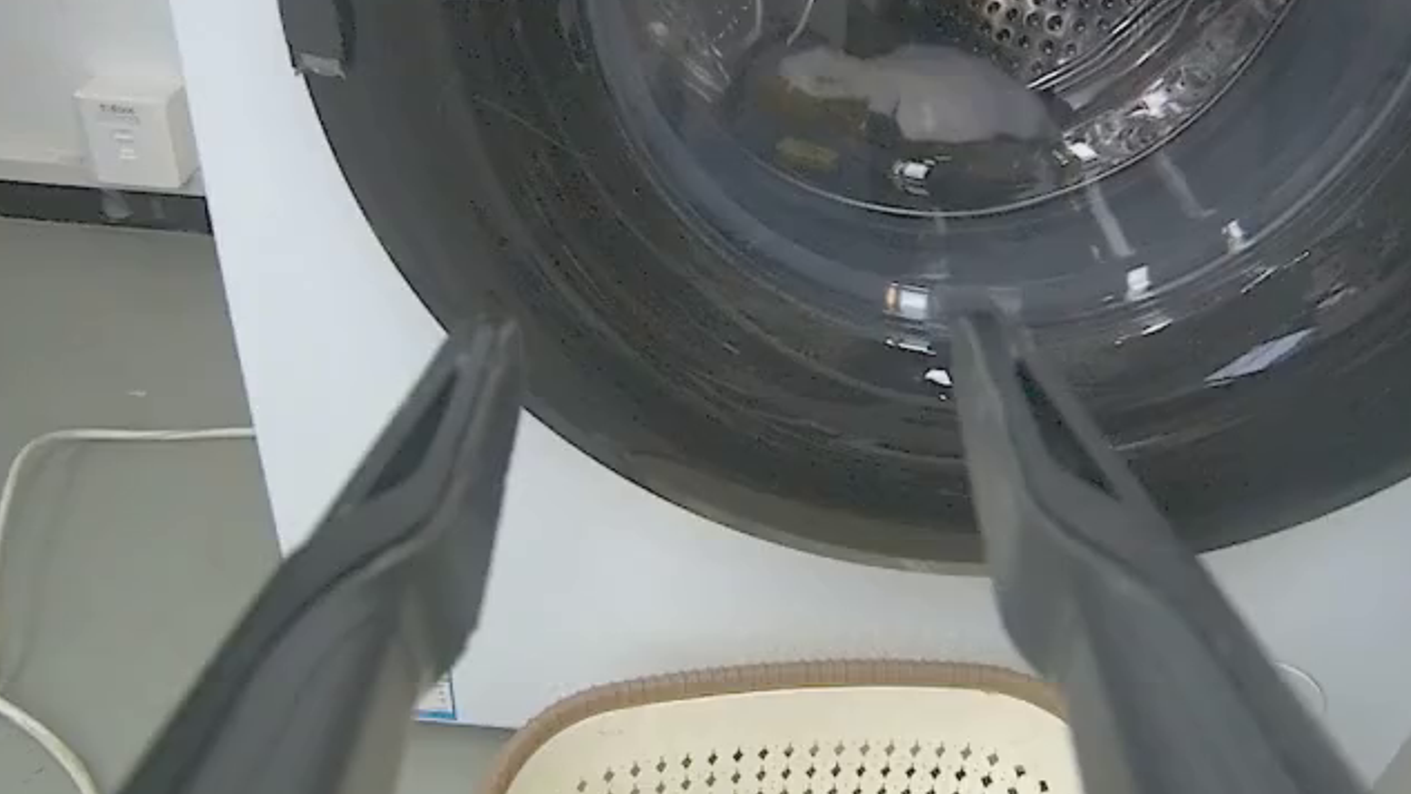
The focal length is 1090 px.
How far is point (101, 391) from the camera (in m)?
0.901
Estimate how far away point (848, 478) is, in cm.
45.0
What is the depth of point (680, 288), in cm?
43.5
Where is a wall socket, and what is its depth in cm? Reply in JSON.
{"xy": [134, 130], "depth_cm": 103.7}
